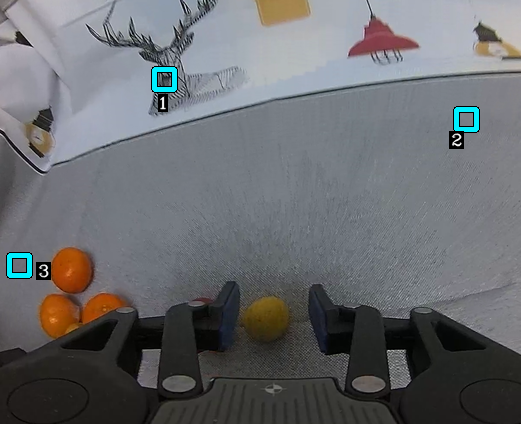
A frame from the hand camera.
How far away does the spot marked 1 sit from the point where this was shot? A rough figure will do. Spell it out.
Fifteen inches.
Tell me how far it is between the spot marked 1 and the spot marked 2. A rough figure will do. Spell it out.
Fourteen inches.
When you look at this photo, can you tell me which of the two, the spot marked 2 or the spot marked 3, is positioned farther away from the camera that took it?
The spot marked 3.
